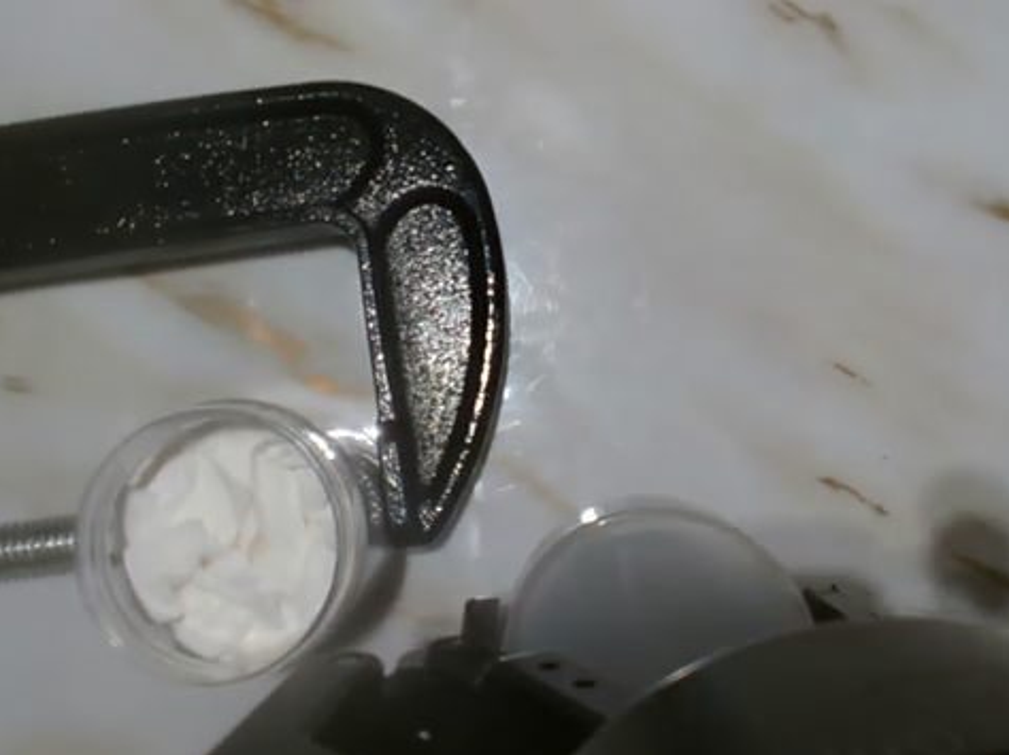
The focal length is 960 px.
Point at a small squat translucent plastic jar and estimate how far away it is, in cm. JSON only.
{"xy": [169, 434], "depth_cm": 23.6}
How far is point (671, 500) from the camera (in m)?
0.290
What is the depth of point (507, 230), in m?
0.295
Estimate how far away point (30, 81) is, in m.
0.303
